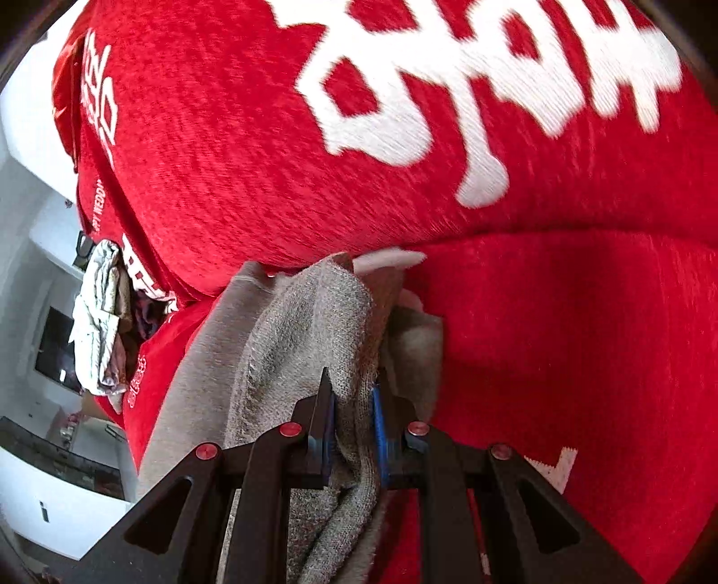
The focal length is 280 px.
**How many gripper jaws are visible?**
There are two gripper jaws.

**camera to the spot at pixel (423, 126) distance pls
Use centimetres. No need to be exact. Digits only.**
10

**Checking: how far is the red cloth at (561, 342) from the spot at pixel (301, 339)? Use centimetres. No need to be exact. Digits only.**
13

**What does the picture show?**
A black two-jawed gripper is at a bunched grey garment on a red sofa with white lettering, with a room and more clothes in the background.

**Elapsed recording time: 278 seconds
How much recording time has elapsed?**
278 seconds

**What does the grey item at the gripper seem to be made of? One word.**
Fabric

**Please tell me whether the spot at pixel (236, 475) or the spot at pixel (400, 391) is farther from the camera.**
spot at pixel (400, 391)

